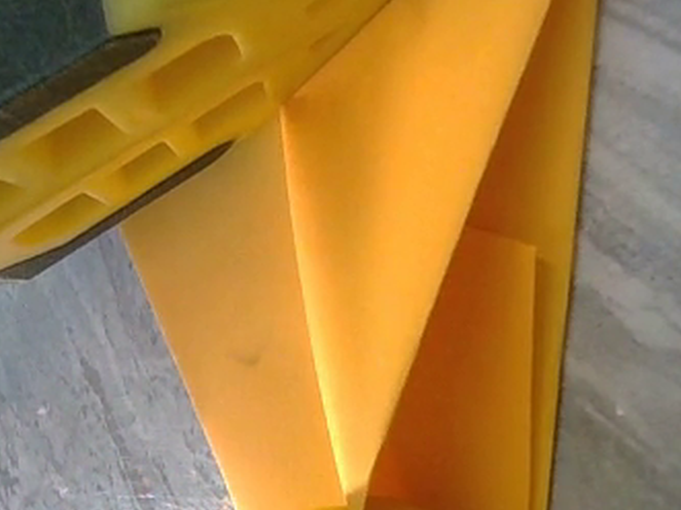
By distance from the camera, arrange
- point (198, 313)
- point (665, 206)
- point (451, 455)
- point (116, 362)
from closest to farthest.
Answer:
point (665, 206)
point (451, 455)
point (198, 313)
point (116, 362)

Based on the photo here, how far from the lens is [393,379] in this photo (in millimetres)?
93

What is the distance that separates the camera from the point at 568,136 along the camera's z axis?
76 mm

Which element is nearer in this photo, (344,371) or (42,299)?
(344,371)

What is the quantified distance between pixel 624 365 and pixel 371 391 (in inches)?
1.24

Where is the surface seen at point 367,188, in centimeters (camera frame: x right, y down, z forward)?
(0.3, -0.8, 9.5)

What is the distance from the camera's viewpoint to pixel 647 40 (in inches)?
2.75

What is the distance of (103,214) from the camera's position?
10.0cm

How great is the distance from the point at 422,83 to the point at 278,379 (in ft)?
0.164

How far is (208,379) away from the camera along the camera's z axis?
130 mm

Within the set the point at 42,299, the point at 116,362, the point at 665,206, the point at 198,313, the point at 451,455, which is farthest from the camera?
the point at 42,299

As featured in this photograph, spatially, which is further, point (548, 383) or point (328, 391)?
point (328, 391)

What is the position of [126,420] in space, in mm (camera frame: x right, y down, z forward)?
(-41, 32, 157)

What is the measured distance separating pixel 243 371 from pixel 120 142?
0.052m

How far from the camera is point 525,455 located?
0.082 meters

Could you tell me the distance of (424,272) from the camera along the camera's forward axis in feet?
0.292

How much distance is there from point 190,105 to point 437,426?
44 mm

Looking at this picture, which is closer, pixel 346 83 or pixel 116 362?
pixel 346 83

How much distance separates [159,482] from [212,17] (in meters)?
0.104

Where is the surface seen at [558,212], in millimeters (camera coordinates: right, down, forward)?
(21, -4, 78)

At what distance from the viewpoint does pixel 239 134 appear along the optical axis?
105mm

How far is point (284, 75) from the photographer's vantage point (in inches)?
3.65
